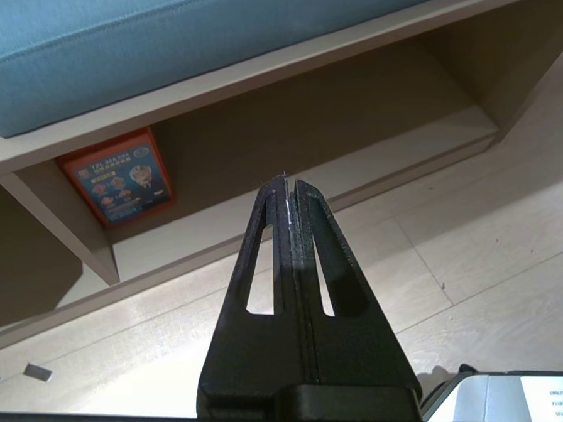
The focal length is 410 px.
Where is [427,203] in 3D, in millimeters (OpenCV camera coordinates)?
(294, -15, 838)

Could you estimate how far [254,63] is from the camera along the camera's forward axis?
0.420m

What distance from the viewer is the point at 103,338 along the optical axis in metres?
0.693

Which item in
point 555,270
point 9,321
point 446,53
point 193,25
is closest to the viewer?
point 193,25

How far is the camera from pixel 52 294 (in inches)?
25.97

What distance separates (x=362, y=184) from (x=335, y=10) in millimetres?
397

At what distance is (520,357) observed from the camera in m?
0.704

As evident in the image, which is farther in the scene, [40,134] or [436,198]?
[436,198]

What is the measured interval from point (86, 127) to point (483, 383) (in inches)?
19.87

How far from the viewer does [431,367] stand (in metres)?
0.694

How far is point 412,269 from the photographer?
2.523 feet

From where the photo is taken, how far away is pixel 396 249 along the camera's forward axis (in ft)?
2.577

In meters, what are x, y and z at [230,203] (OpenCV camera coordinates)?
(-0.095, -0.014, 0.743)

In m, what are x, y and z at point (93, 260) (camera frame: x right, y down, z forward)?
(-0.274, 0.072, 0.573)

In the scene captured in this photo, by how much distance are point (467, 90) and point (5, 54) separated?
2.785 feet

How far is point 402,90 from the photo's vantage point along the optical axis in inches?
34.19

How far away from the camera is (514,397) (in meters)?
0.461

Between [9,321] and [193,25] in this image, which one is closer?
[193,25]

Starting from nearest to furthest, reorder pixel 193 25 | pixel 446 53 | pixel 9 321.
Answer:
pixel 193 25
pixel 9 321
pixel 446 53

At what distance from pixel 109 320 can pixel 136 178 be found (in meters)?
0.273

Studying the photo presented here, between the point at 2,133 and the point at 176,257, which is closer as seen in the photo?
the point at 2,133

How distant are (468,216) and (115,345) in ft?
2.338

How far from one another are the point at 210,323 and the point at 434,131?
57.2 centimetres
